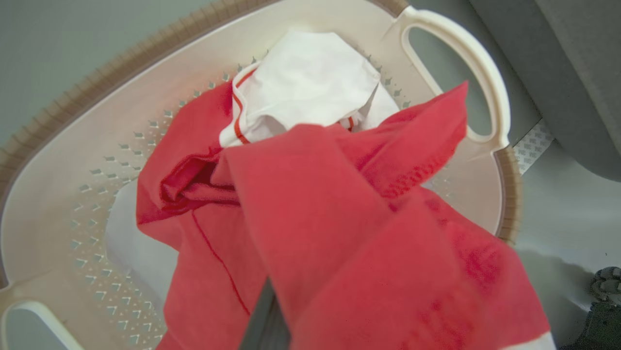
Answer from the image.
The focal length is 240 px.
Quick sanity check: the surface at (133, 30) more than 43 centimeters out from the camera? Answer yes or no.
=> no
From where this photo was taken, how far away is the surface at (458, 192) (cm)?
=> Approximately 18.2 centimeters.
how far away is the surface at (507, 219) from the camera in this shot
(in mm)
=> Estimated at 146 millimeters.
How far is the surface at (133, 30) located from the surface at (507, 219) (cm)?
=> It's about 41.2 centimeters.
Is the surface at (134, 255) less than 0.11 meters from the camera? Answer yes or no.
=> no
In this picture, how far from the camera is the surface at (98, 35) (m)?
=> 0.261 meters, roughly.
